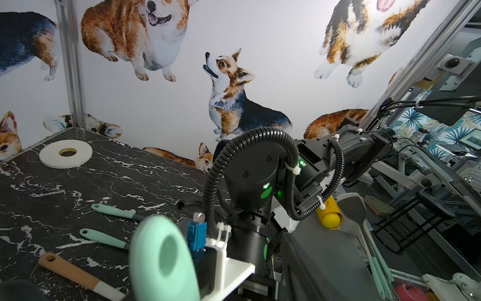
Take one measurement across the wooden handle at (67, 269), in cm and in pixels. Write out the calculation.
Real size ≈ 12.1 cm
Opposite edges: (41, 256), (96, 284)
Size in the image = √((96 - 41)² + (284 - 256)²) = 62 px
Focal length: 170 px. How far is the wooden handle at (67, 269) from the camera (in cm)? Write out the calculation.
Distance from the camera = focal length × real size / size in the image = 170 × 12.1 / 62 = 33.2 cm
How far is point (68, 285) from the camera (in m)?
0.33
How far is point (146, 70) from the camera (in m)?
0.58
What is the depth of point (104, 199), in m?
0.48
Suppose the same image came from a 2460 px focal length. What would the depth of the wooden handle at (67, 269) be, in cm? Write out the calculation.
Distance from the camera = focal length × real size / size in the image = 2460 × 12.1 / 62 = 480.1 cm
